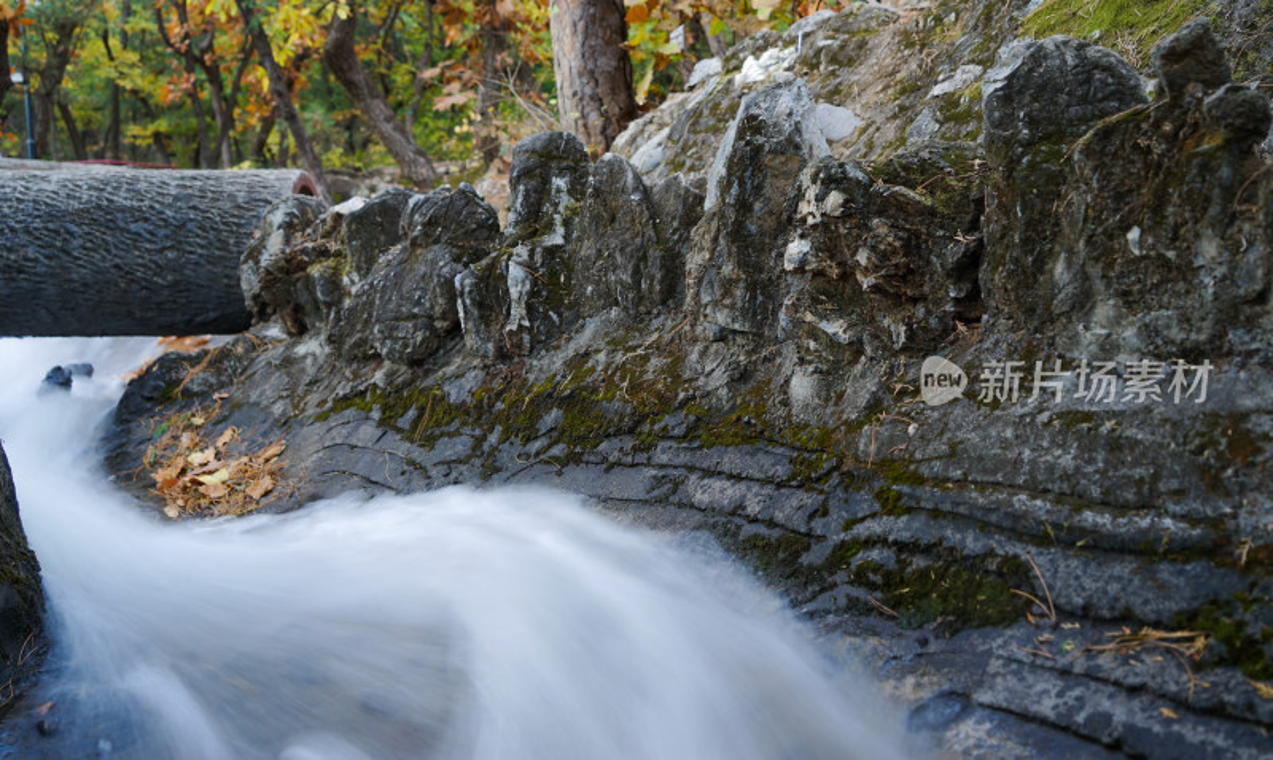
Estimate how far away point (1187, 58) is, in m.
2.027
